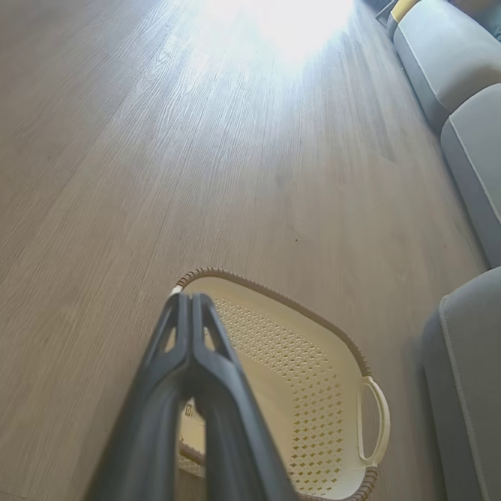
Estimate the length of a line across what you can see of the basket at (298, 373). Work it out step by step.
Actual size ≈ 28.5 cm
Opposite edges: (239, 276), (370, 492)
Apparent size = √((370 − 239)² + (492 − 276)²) = 253 px
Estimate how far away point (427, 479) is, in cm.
61.5
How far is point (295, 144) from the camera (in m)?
1.07
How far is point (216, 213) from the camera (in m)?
0.77
